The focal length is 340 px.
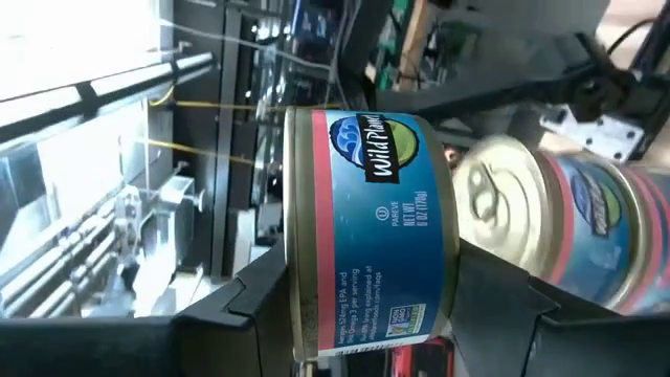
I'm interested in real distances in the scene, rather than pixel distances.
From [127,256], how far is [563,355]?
13.199 ft

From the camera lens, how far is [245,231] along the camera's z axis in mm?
4430

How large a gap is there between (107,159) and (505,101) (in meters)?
3.50

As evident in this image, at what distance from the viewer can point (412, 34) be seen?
5.058 ft

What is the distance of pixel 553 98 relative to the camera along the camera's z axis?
1.366 feet

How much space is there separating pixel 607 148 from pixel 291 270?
0.55 m

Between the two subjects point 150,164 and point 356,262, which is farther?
point 150,164

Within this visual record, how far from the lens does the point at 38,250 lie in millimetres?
2277

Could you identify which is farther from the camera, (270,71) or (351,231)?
(270,71)

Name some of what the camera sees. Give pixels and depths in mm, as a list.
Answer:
- blue-and-pink labelled tin [366, 221]: 84 mm

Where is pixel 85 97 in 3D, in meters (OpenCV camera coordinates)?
(-1.235, -0.460, 1.637)

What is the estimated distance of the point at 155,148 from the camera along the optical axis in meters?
3.84

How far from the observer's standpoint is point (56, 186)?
2.43 metres

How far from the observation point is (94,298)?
2.90 metres

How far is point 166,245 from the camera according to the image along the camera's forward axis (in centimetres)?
387.1

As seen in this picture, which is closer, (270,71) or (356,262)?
(356,262)

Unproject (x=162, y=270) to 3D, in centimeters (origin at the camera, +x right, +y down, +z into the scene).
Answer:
(-200.3, 89.6, 384.5)

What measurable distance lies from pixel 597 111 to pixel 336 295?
488 millimetres
